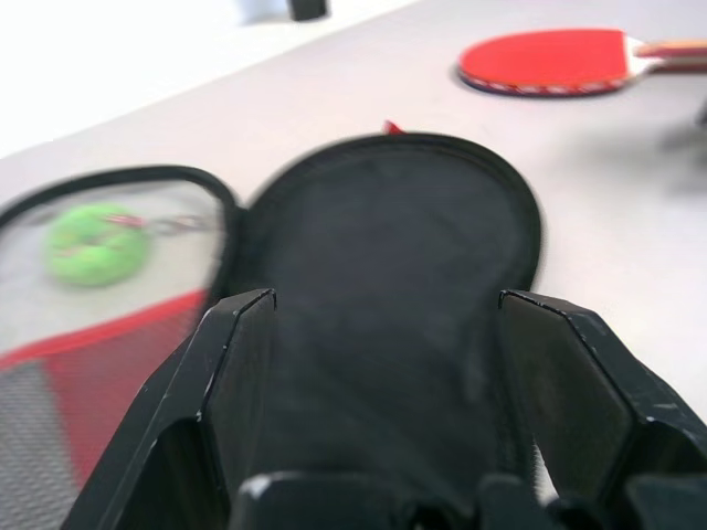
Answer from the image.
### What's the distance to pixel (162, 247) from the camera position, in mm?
273 mm

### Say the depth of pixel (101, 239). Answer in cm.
27.9 cm

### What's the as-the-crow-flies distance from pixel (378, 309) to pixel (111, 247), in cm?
17.6 cm

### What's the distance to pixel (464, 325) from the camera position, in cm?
19.3 cm

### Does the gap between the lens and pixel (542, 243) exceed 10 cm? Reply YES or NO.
YES

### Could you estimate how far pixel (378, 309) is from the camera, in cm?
20.7 cm

